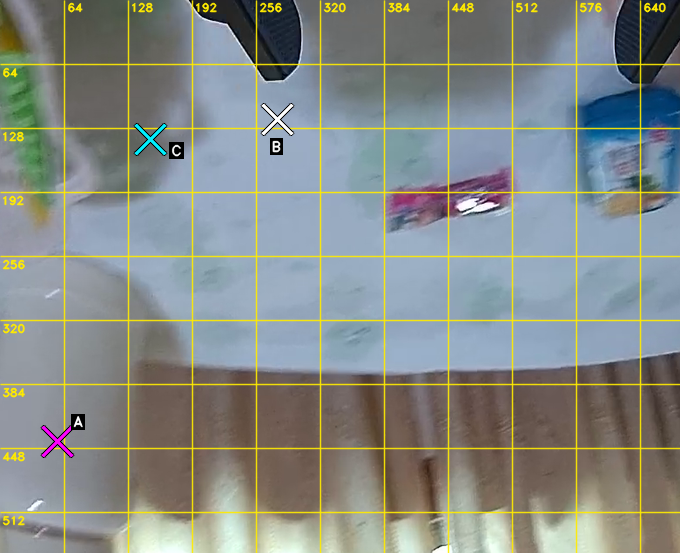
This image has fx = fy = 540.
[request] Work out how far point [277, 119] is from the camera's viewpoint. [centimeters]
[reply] Around 23.1 cm
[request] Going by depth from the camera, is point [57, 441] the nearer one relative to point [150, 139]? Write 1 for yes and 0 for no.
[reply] 0
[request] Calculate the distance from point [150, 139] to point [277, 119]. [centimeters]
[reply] Around 6.6 cm
